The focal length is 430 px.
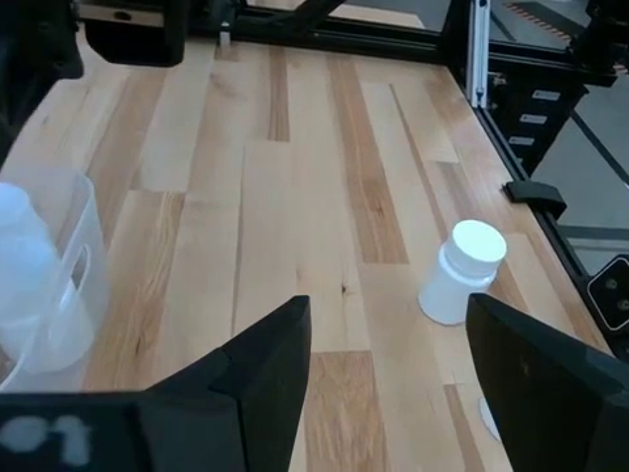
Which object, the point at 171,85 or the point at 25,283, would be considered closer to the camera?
the point at 25,283

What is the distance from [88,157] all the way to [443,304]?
1.026 feet

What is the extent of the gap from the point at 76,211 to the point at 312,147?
22.5 cm

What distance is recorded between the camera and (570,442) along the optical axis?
5.9cm

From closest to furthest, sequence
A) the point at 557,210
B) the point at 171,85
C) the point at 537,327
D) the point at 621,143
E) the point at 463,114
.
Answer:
1. the point at 537,327
2. the point at 557,210
3. the point at 171,85
4. the point at 463,114
5. the point at 621,143

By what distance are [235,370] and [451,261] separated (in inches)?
8.60

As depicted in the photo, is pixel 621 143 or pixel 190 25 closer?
pixel 190 25

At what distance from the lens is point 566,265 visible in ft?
1.143

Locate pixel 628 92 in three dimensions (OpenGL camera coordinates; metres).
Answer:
(2.195, 1.008, -2.752)

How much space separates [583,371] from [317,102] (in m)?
0.459

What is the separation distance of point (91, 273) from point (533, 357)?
242 millimetres

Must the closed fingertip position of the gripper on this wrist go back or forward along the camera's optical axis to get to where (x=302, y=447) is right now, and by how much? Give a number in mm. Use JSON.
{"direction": "forward", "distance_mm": 124}

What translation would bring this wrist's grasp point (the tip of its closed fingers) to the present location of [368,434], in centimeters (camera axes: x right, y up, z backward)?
(1.0, -9.3, -13.1)

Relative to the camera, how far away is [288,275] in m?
0.312

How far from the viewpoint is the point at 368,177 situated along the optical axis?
1.315ft

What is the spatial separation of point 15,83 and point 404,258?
10.18 inches

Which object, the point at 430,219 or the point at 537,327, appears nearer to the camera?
the point at 537,327

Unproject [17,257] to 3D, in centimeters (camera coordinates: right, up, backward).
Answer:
(-13.6, -1.0, -20.9)

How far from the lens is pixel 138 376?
251mm

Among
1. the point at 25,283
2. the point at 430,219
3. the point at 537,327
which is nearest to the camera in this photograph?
the point at 537,327

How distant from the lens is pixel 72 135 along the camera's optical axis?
1.290 feet

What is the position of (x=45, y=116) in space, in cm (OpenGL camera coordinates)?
(-24.2, 10.9, -40.7)

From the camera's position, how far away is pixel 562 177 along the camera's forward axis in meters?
1.961

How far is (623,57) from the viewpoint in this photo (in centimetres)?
59.8

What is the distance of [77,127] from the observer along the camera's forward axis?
0.401m

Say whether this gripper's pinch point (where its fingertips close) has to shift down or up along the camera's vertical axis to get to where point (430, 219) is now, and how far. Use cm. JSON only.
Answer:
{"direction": "up", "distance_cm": 3.5}

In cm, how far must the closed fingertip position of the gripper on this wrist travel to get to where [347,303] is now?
19.4
